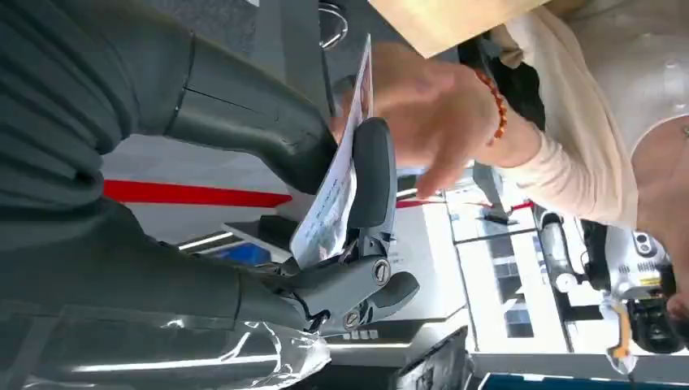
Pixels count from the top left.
The depth of pixel (x=314, y=39) is 1.27 meters.
The depth of pixel (x=567, y=286) is 1.59 meters.
The depth of pixel (x=311, y=48) is 1.26 meters.
The depth of pixel (x=285, y=201) is 1.14 meters.
The depth of pixel (x=621, y=275) is 1.45 meters.
